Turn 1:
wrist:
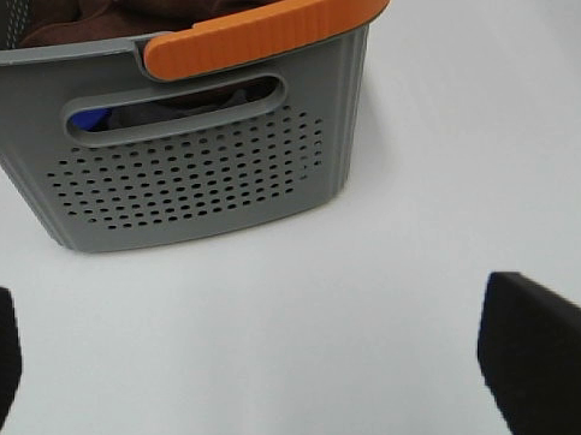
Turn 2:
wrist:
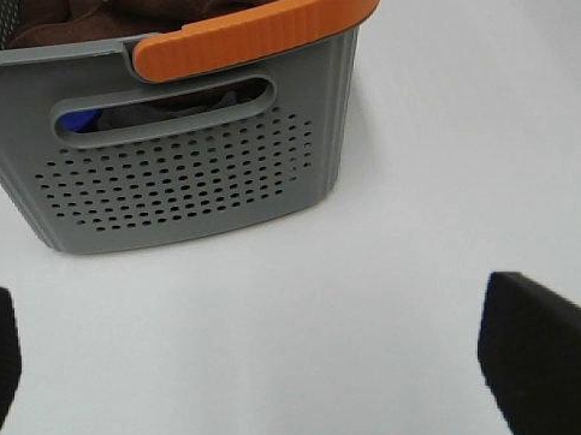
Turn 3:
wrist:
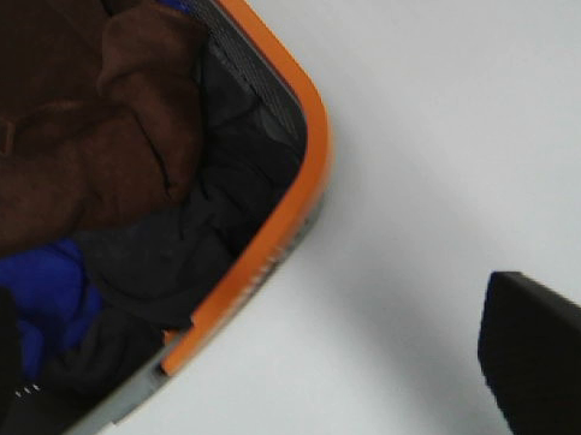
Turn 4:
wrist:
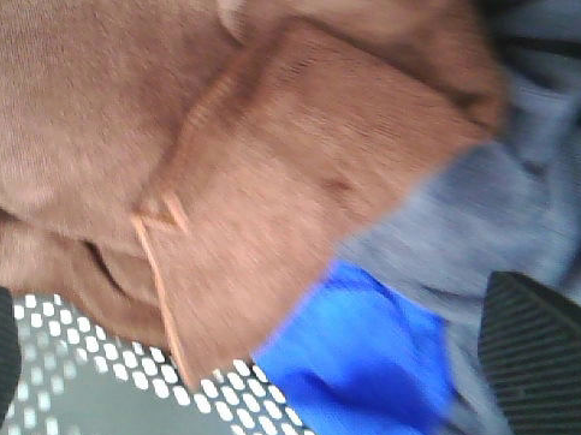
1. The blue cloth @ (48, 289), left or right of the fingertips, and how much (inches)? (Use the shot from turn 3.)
5.2 left
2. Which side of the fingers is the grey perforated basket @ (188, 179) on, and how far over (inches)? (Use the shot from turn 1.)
1.2 left
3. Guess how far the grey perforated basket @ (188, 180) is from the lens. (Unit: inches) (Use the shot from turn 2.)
14.7
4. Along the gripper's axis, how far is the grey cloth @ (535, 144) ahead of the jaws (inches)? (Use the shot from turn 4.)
3.7
